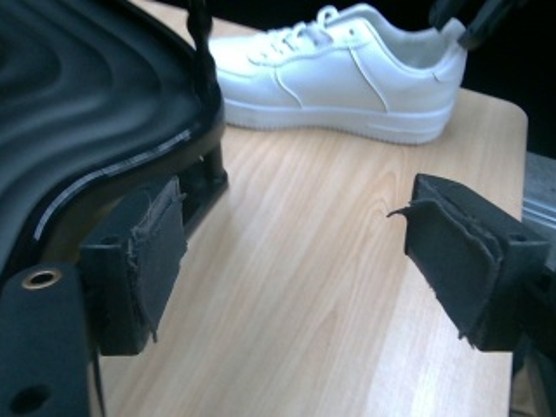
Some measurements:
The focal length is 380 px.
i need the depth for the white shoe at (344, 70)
33.2 centimetres
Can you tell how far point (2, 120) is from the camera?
19.7 centimetres
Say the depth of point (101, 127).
22.3 centimetres
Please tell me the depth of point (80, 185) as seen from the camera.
19.0 centimetres
